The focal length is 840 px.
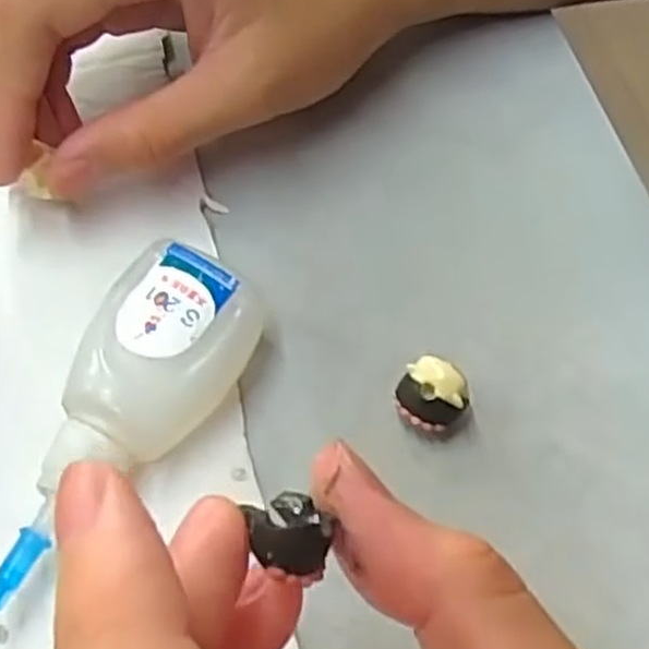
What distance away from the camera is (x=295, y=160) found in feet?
0.834

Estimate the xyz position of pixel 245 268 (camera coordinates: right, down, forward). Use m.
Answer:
(-0.022, -0.015, 0.231)

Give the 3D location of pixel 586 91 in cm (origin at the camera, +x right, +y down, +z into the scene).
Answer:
(8.3, -7.5, 27.6)

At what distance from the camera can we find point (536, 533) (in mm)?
198

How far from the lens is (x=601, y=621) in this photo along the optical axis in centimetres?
18.9

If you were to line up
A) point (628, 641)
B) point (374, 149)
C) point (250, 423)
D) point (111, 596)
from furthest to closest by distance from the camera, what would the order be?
point (374, 149), point (250, 423), point (628, 641), point (111, 596)

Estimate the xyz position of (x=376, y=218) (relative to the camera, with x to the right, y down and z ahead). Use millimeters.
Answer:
(15, -31, 247)

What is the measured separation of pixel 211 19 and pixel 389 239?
0.079m

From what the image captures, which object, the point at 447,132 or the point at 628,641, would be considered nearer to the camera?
the point at 628,641

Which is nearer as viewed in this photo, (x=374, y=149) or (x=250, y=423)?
(x=250, y=423)

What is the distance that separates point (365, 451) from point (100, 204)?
101 millimetres

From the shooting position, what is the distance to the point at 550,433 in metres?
0.211

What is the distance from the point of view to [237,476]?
0.197 m

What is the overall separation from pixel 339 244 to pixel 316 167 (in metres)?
0.029

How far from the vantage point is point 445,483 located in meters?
0.203

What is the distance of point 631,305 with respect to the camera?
9.25 inches

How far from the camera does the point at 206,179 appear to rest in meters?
0.244

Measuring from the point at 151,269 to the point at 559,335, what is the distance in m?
0.108

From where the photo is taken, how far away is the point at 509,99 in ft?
0.907

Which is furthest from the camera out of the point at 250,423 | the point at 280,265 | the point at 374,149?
the point at 374,149

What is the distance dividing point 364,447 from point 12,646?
90mm

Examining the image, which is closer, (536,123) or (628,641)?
(628,641)

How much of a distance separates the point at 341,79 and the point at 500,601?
0.546 feet
